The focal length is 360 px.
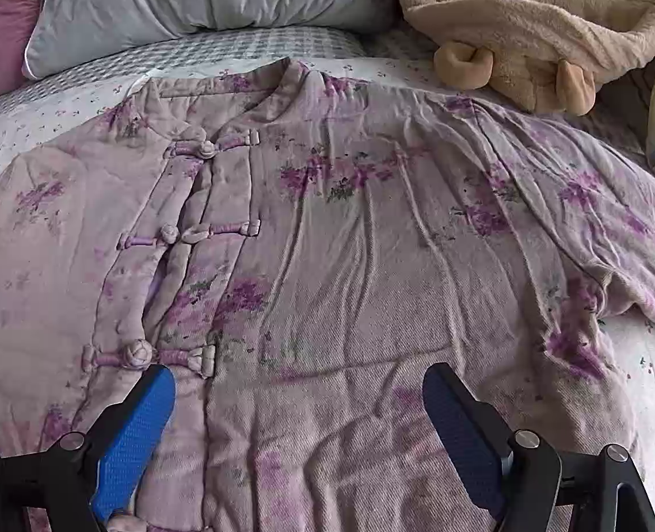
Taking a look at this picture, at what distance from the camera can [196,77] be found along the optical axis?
1.259 ft

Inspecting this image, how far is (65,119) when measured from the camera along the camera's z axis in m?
0.353

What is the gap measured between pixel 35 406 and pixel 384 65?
0.534m

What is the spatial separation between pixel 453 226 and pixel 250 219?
151 mm

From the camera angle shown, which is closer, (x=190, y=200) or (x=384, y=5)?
(x=190, y=200)

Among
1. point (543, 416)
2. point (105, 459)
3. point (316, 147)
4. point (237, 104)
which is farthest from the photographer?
point (237, 104)

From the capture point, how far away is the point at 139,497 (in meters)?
0.137

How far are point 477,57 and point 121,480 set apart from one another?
49.2cm

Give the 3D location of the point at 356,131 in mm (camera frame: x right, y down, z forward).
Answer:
(27, -117, 295)

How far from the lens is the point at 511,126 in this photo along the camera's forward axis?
0.836 feet

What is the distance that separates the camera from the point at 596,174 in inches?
8.88

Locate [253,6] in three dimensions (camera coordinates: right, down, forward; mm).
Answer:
(-126, -483, 518)

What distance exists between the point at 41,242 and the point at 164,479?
240 millimetres

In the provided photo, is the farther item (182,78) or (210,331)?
(182,78)

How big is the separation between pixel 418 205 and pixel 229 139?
19.7 cm

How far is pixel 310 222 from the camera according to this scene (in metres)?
0.256

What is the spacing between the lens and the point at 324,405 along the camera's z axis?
17.3 cm

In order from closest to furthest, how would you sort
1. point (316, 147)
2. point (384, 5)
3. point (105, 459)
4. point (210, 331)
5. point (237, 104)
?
point (105, 459)
point (210, 331)
point (316, 147)
point (237, 104)
point (384, 5)

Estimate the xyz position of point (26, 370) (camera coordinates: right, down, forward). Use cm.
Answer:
(-20.9, 7.3, 17.3)

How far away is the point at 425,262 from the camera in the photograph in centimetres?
20.8

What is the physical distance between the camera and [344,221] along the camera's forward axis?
24.9 cm

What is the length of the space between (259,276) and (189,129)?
20.9 centimetres

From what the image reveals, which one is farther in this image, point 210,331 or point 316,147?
point 316,147
